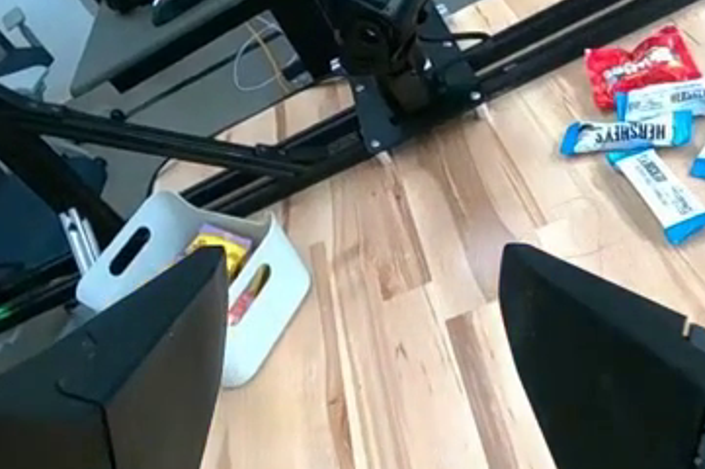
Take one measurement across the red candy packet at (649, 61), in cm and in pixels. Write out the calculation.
Actual span ≈ 8.3 cm
Opposite edges: (592, 83), (687, 47)
Span in the image = √((687 − 592)² + (83 − 47)²) = 102 px
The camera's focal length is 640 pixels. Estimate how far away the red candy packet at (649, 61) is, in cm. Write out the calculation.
Depth = focal length × actual span ÷ span in the image = 640 × 8.3 ÷ 102 = 52.1 cm
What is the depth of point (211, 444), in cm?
50.0
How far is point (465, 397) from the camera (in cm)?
42.5
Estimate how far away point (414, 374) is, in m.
0.46
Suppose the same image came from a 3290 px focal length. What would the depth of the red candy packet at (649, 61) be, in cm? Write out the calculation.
Depth = focal length × actual span ÷ span in the image = 3290 × 8.3 ÷ 102 = 267.7 cm
